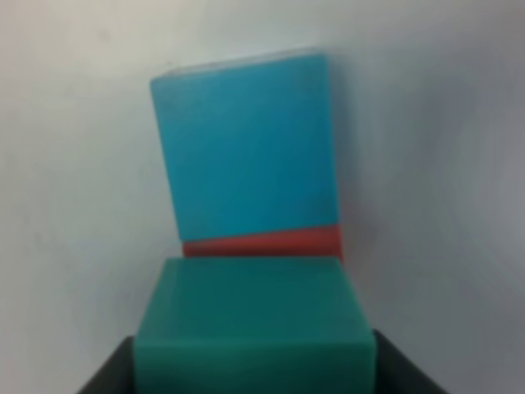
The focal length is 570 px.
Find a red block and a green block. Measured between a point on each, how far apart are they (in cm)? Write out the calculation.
Red block: at (263, 246), depth ≈ 15.0 cm
Green block: at (254, 346), depth ≈ 11.3 cm
Offset in the image plane ≈ 1.9 cm
Depth offset = 15.0 - 11.3 = 3.7 cm
Straight-line distance = sqrt(offset in the image plane^2 + depth offset^2) = sqrt(1.9^2 + 3.7^2) = 4.2 cm
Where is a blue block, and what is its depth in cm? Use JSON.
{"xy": [245, 148], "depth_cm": 14.2}
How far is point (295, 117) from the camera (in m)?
0.139
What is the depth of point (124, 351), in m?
0.121
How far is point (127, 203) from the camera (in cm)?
16.9
